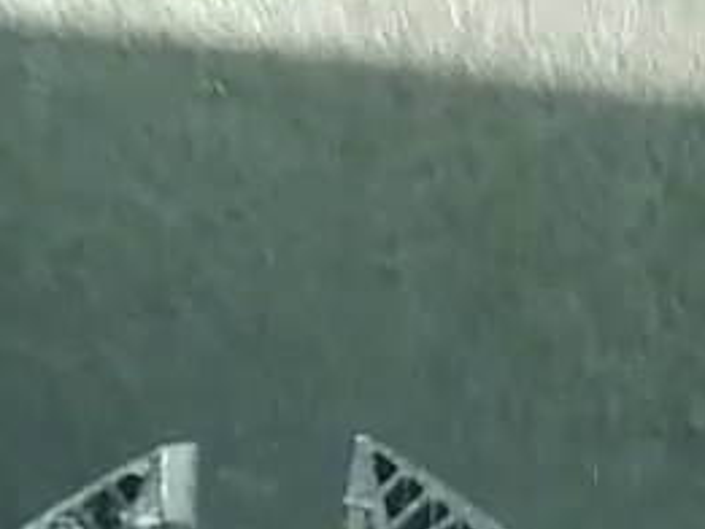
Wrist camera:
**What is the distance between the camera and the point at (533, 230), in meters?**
0.287 meters

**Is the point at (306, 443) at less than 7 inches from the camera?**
No

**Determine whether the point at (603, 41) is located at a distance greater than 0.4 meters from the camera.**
No

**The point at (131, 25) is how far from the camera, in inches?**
11.6 inches

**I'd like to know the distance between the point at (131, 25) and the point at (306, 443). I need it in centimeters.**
10.8 centimeters

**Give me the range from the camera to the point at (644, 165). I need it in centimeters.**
28.7 centimeters

